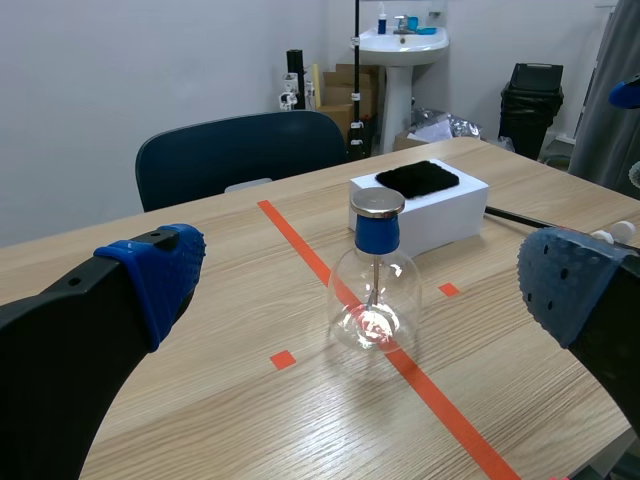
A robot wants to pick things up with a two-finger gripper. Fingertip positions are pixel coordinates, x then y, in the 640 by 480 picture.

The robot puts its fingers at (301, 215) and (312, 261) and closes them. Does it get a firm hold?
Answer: No

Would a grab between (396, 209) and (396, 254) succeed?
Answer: Yes

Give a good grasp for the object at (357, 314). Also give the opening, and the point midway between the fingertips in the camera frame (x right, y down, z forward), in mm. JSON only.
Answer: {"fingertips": [[341, 211], [412, 249]], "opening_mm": 87, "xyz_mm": [46, -16, 356]}

